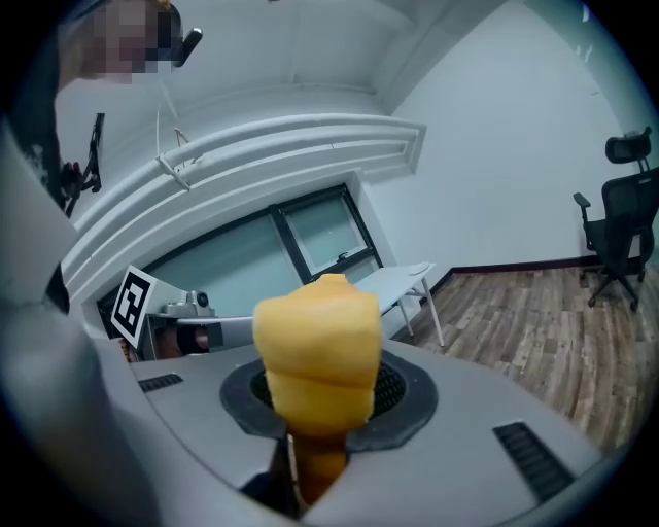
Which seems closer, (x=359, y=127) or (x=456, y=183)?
(x=359, y=127)

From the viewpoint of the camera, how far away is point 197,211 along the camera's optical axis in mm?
1021

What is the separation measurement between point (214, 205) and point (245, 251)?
20.52 inches

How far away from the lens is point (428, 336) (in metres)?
1.254

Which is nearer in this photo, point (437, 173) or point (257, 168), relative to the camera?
point (257, 168)

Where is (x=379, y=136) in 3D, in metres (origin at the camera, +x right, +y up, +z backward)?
(0.503, 1.303, -1.331)

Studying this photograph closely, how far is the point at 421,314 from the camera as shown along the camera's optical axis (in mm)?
1595

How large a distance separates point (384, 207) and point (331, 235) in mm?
672

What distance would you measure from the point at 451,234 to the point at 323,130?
1.966 m

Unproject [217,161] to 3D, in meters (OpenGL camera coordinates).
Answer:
(-0.768, 0.678, -0.808)

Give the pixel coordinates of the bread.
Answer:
(317, 350)

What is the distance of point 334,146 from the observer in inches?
51.92

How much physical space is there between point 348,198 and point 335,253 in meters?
0.681

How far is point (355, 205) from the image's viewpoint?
5.781ft

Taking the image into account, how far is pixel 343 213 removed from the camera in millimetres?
1784

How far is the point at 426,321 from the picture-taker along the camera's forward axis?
144.0cm

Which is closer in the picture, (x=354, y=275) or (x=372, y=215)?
(x=372, y=215)

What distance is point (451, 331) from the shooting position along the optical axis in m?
1.137
